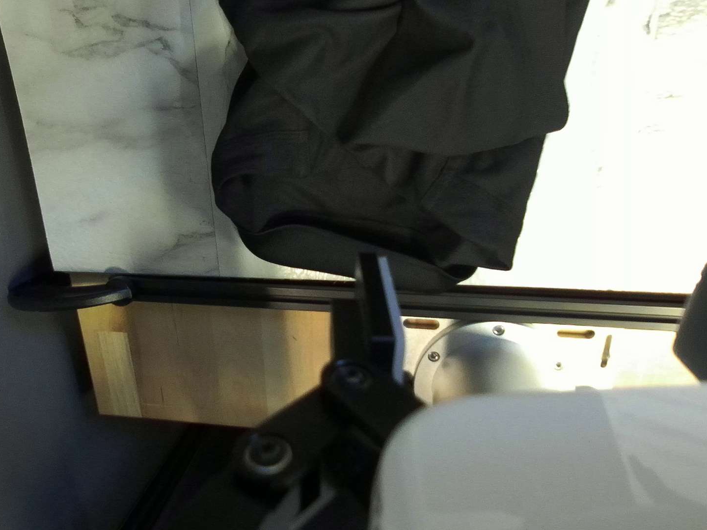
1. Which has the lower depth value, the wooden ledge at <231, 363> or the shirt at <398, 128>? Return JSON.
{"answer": "shirt"}
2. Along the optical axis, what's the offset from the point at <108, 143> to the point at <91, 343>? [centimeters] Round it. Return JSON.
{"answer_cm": 8}
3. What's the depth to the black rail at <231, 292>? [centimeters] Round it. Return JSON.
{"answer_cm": 44}
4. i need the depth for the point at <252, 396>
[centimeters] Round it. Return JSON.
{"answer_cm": 49}
